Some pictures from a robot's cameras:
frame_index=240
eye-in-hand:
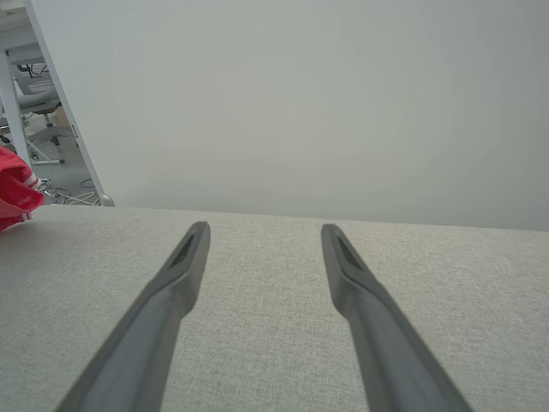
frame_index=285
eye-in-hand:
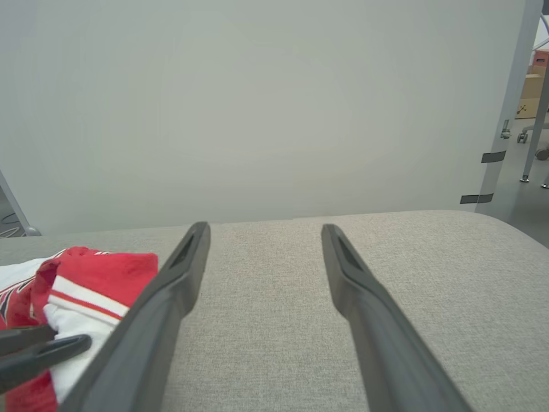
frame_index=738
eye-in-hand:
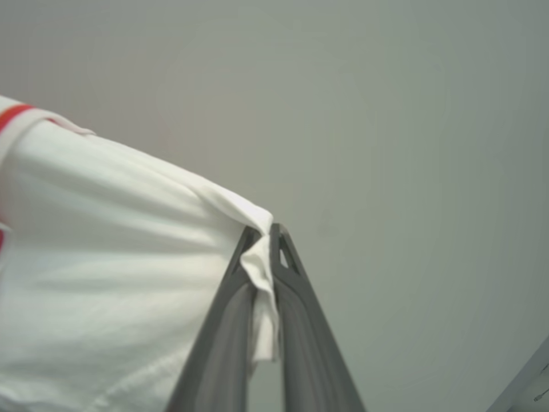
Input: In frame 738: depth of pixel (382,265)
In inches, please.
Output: 12.4in.
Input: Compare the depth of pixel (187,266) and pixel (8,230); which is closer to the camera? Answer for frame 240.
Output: Pixel (187,266).
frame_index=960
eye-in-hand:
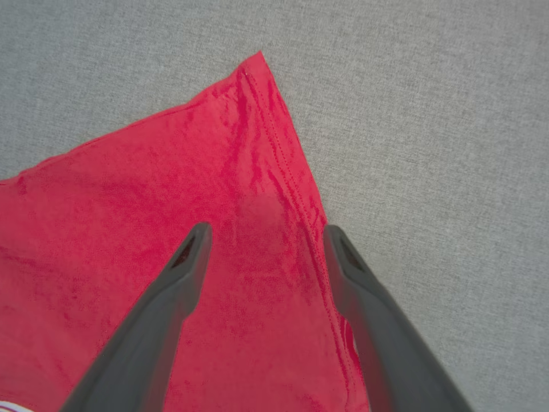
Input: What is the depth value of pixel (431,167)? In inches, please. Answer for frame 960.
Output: 7.4in.
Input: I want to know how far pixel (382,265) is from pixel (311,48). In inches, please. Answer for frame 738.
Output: 9.2in.
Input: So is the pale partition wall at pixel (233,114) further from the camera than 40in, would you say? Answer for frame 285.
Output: Nope.
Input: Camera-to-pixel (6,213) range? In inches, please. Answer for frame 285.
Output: 59.1in.
